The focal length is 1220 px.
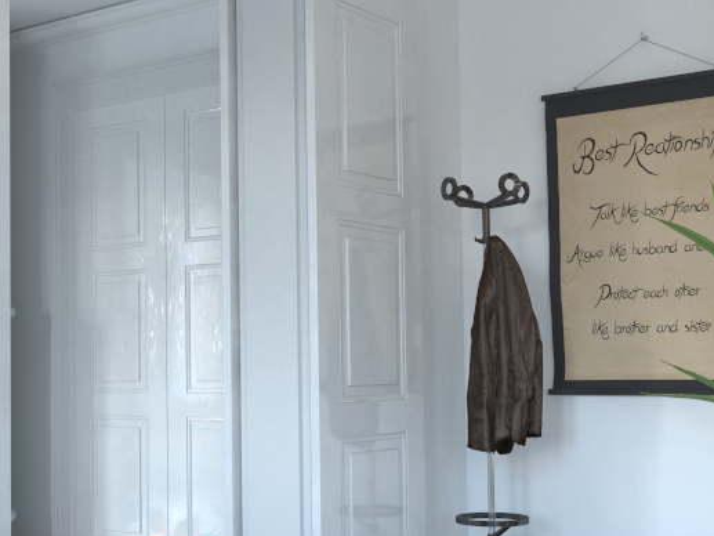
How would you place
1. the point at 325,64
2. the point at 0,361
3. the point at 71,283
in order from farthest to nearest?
the point at 71,283 → the point at 325,64 → the point at 0,361

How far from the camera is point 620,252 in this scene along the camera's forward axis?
4557 millimetres

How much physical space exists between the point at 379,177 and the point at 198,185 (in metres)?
1.69

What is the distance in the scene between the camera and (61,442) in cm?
617

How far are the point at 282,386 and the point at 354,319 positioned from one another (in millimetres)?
333

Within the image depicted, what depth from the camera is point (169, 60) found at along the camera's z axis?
19.4ft

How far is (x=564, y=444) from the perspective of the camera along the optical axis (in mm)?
4663

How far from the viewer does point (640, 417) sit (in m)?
4.51

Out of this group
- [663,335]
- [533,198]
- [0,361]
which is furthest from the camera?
[533,198]

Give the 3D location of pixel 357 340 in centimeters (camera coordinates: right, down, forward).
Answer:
(0, 24, 410)

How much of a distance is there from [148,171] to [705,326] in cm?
281

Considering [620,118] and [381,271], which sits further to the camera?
[620,118]

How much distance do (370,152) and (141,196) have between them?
2.06 m

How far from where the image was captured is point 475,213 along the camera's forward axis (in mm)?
4922

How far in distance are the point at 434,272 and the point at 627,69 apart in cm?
102

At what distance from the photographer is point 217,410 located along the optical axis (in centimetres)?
563

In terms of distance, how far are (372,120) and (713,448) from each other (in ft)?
5.40

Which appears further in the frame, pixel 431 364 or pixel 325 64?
pixel 431 364

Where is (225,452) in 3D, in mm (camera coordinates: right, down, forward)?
(-442, 622, 4090)

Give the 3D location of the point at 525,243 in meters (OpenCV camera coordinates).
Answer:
(0.65, -0.09, 4.80)

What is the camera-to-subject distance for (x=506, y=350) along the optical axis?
4.26 metres

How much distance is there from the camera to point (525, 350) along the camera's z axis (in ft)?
14.0

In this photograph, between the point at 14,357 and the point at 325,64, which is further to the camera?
the point at 14,357
